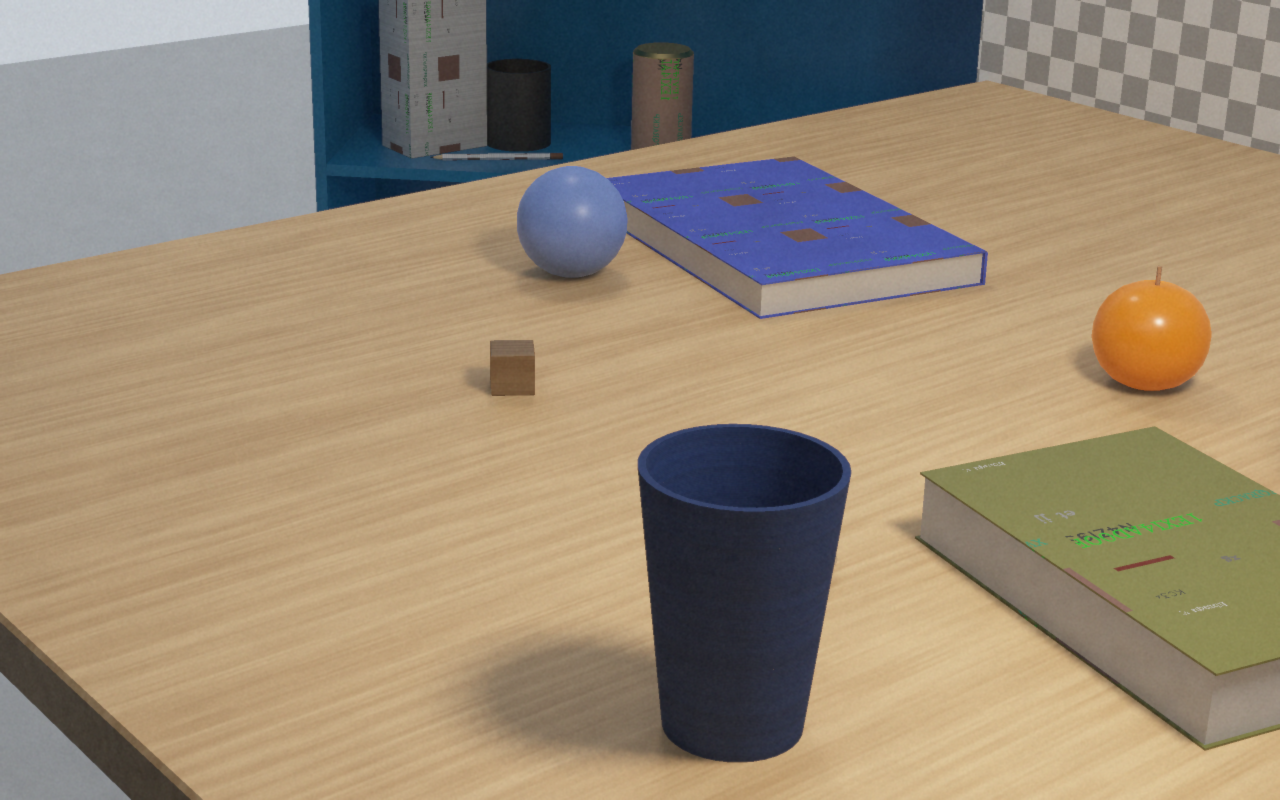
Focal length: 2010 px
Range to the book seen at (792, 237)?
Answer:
The depth is 48.4 inches.
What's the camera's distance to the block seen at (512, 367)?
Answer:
Roughly 40.7 inches.
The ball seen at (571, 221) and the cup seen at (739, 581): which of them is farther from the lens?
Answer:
The ball is further.
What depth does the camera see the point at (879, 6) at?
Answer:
Maybe 89.6 inches.
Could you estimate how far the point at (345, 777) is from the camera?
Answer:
It's roughly 27.9 inches from the lens.
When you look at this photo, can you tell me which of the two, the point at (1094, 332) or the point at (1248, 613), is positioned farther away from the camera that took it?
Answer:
Probably the point at (1094, 332).
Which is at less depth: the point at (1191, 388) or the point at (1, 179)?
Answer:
That's the point at (1191, 388).
